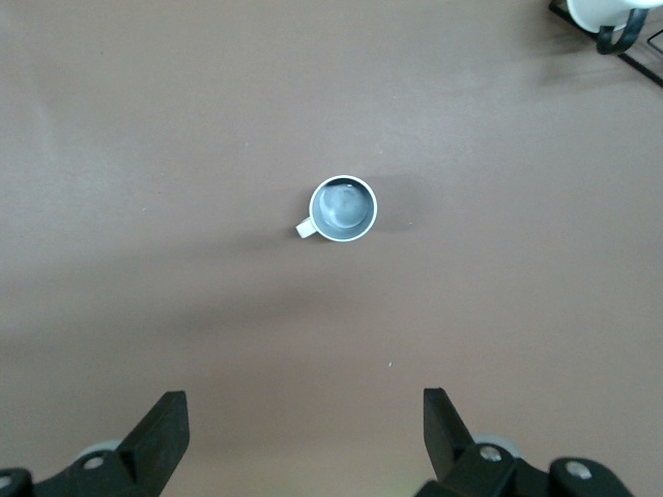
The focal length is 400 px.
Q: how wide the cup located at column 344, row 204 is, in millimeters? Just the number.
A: 94
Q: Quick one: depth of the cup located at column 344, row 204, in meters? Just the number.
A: 0.583
